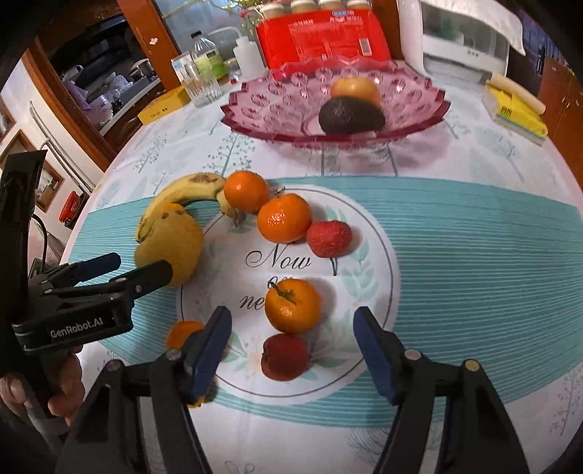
Relative to the camera, point (461, 129) sits at a depth of twenty-two centimetres.
Looking at point (319, 259) and point (308, 187), what sits nearer the lens is point (319, 259).
Between point (309, 109) and point (274, 171), the object deeper in the scene is point (309, 109).
In this image, the depth of point (284, 72) is roughly twenty-eight centimetres.
From the lens, point (423, 362) is about seven centimetres away.
Between point (423, 362) and point (274, 171), the distance is twenty-three centimetres.
Point (309, 109) lies at a distance from point (461, 129) of about twenty-four centimetres.
